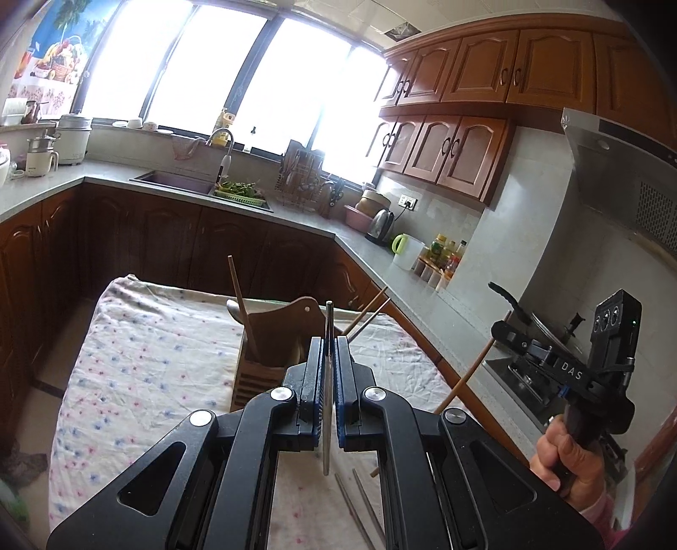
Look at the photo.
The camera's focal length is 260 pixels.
[request] Compute the depth of the point at 273,166 in camera coordinates. Answer in m. A rough figure will do. Leave out the unit.
[reply] 1.6
[request] Find the depth of the point at 202,90. Answer in m. A rough figure will do. Leave out the unit.
[reply] 1.4
[request] Tell me how far into the scene the point at 280,56 sits, measured from the camera. Answer in m. A rough figure will do. Leave out the unit.
[reply] 1.4
[request] Camera distance of the point at 428,136? Answer in m. A rough figure will do. Leave out the unit.
[reply] 1.2
[request] Estimate depth: the point at 199,229. Answer in m. A rough figure will do. Leave out the unit.
[reply] 1.2
[request] Find the distance between the point at 176,107 and the camera. Answer in m. A rough figure will do. Leave out the unit.
[reply] 1.4
[request] is the point at 357,448 further away than 0.03 metres from cam
[reply] Yes
